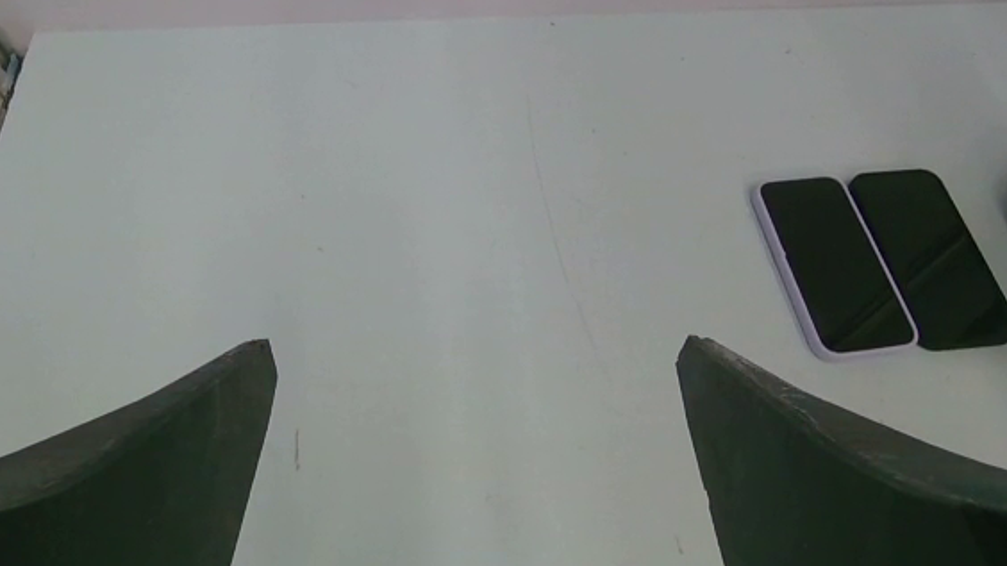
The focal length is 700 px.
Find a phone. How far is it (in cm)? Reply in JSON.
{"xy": [961, 309], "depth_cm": 49.6}
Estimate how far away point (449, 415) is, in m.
0.45
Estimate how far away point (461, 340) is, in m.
0.48
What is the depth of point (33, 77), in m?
0.59
